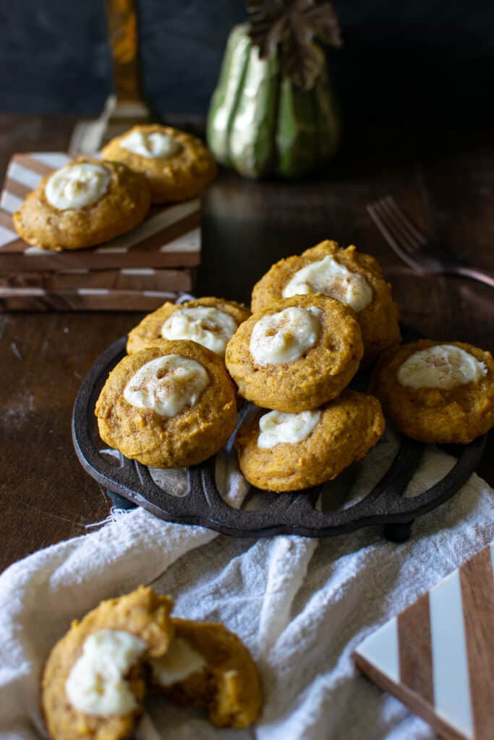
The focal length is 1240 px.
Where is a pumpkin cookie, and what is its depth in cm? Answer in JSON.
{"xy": [341, 285], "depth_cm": 62.2}
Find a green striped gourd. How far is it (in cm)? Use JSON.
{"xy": [268, 115], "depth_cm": 84.0}
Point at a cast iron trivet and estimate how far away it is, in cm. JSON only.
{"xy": [280, 505], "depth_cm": 56.7}
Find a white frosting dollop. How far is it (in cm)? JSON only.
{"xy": [440, 368], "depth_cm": 60.4}
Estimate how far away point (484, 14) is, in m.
0.909
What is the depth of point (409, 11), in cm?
91.0
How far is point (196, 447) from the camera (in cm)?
57.4
